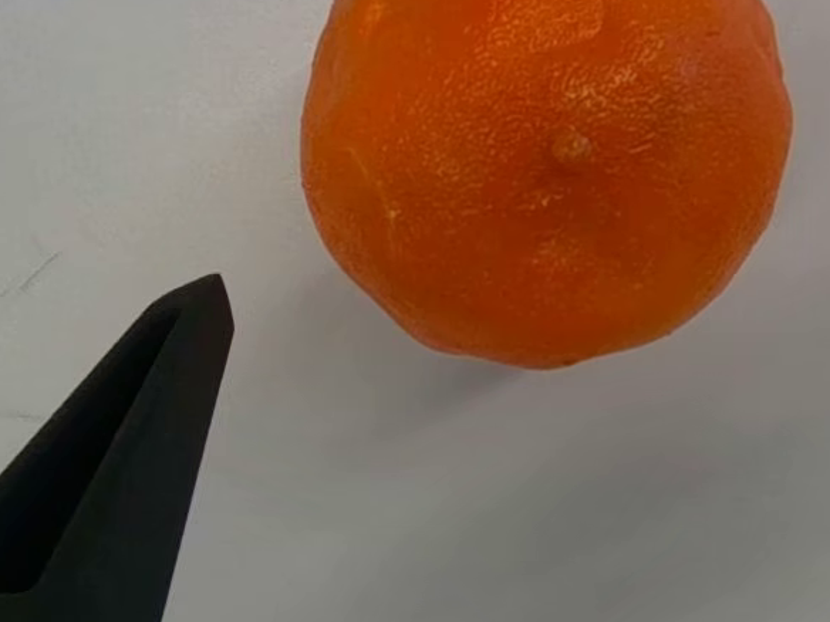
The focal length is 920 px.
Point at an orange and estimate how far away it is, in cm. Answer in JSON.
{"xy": [546, 101], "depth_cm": 11.1}
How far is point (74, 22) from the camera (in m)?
0.184
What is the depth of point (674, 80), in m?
0.114
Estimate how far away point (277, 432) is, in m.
0.207
